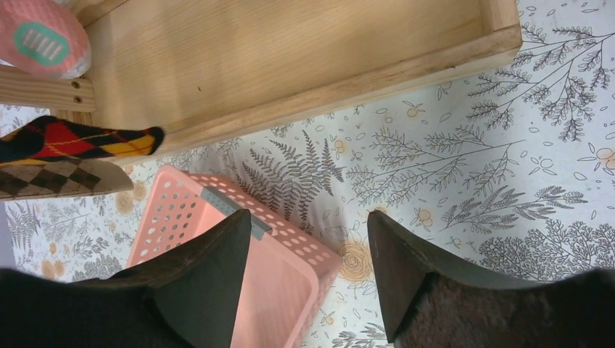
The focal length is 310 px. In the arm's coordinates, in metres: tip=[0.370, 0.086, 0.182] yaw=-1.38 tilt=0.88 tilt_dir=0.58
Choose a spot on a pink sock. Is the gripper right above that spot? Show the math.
Pink sock: pixel (40, 36)
Going straight down, the gripper lands at: (386, 183)
Offset right in the image ≈ -0.376 m
Offset up in the image ≈ 0.168 m
Image right, in the arm's axes = (cos(yaw), sin(yaw)) = (cos(-1.38), sin(-1.38)) = (0.190, -0.982)
Image up, in the arm's axes = (-sin(yaw), cos(yaw)) = (0.982, 0.190)
Move = offset right × image right + offset up × image up = -0.376 × (0.190, -0.982) + 0.168 × (0.982, 0.190) = (0.094, 0.401) m
Goal = tip + move = (0.370, 0.086) + (0.094, 0.401) = (0.464, 0.487) m
Length of the move = √(0.094² + 0.401²) = 0.412 m
Lined up (within 0.02 m)? 0.412 ≥ 0.02, so no
